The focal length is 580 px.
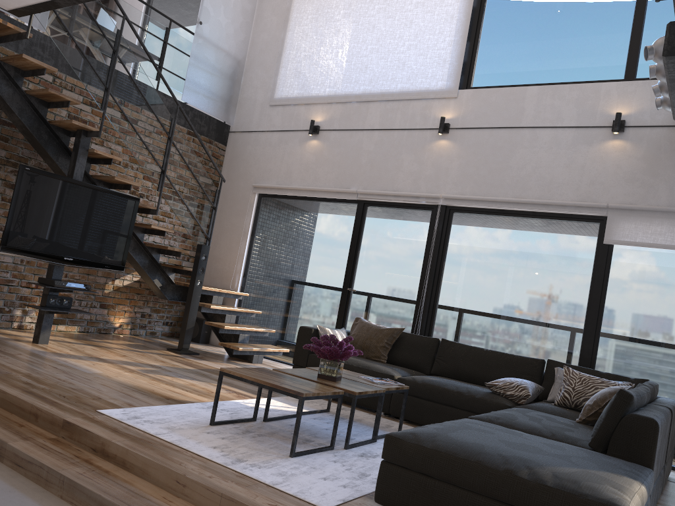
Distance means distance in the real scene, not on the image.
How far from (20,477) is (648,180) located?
5131 millimetres

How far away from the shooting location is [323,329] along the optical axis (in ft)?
17.6

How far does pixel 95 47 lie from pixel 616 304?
5.18 m

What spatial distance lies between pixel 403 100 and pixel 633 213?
274cm

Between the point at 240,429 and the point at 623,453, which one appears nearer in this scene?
the point at 623,453

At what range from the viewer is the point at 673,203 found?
498cm

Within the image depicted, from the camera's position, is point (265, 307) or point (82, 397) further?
point (265, 307)

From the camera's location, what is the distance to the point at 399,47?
6704mm

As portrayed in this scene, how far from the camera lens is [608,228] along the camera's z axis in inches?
205

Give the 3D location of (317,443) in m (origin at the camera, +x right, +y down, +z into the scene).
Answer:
(-0.12, 1.10, 3.53)

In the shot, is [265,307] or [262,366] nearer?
[262,366]

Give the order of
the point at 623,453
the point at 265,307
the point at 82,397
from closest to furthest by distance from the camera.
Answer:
the point at 623,453 → the point at 82,397 → the point at 265,307

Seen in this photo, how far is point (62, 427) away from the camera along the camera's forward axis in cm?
312

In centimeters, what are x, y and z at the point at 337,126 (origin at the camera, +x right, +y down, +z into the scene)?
(0, -163, 703)

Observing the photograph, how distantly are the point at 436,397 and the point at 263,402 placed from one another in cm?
134

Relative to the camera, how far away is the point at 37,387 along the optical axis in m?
3.71

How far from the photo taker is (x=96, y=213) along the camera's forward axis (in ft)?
17.9

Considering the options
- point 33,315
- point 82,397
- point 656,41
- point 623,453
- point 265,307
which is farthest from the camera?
point 265,307

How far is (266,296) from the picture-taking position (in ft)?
24.0

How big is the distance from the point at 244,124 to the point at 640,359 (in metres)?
5.51

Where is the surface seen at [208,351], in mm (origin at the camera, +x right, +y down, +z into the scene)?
(-1517, 1054, 6881)

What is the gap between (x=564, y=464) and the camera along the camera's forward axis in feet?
8.04

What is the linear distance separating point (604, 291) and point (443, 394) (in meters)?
1.87
